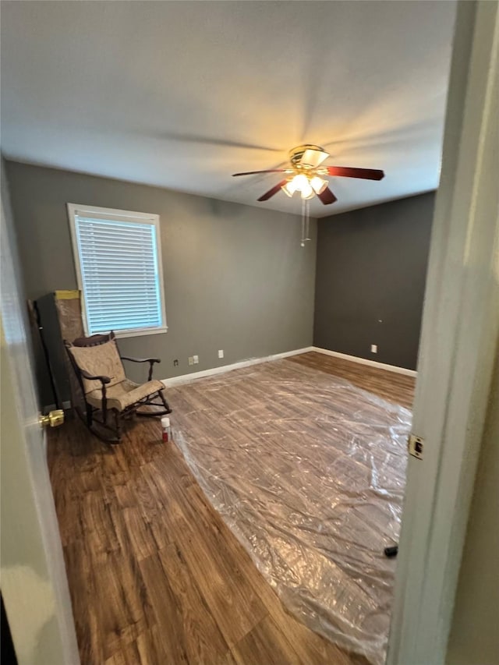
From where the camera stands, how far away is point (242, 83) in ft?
5.16

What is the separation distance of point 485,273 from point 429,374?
0.24 m

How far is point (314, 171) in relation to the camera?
2389 mm

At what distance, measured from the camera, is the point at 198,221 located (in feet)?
12.2

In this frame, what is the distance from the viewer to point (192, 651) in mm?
1060

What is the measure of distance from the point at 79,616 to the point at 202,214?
3.84 m

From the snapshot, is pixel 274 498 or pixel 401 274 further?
pixel 401 274

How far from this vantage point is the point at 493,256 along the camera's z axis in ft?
1.81

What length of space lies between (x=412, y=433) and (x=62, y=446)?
277 cm

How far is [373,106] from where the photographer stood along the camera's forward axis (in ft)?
5.85

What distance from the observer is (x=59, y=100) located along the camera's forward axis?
171 centimetres

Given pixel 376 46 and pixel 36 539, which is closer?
pixel 36 539

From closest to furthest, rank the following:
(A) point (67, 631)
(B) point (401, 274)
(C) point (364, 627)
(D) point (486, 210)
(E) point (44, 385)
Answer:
(D) point (486, 210) < (A) point (67, 631) < (C) point (364, 627) < (E) point (44, 385) < (B) point (401, 274)

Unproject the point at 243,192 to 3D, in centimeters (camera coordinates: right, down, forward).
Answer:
(-8, -182, 353)

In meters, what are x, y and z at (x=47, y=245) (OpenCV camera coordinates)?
(-2.10, -0.90, 2.82)

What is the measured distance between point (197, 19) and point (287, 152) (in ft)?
4.48

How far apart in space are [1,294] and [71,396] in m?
2.98

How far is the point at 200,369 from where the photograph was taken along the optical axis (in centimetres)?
404

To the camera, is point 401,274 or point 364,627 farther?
point 401,274

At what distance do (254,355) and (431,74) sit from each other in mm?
3733

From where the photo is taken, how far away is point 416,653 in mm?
762

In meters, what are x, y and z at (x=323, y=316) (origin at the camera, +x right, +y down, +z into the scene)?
(1.43, -0.30, 5.22)

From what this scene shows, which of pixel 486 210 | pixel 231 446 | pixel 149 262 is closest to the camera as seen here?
pixel 486 210
